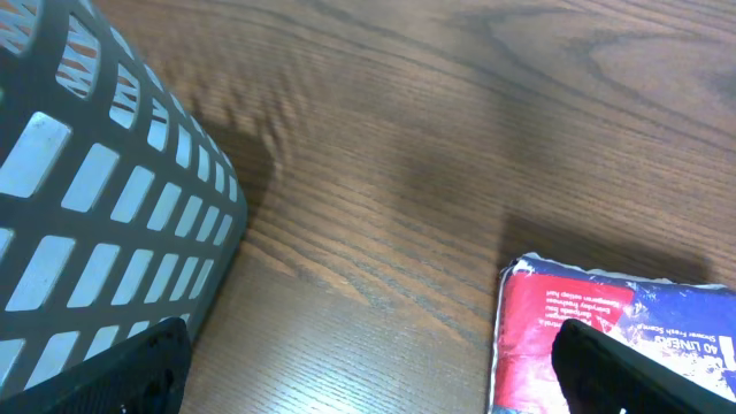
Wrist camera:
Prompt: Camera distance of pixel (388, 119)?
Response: It's 312 mm away.

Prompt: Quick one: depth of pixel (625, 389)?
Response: Maybe 69 mm.

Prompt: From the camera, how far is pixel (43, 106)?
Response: The depth is 109 mm.

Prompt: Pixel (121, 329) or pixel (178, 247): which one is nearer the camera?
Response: I'd say pixel (121, 329).

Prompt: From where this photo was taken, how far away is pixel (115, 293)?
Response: It's about 163 mm away.

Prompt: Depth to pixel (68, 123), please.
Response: Pixel (68, 123) sits about 117 mm away.

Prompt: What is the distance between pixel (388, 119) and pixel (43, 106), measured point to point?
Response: About 236 mm.

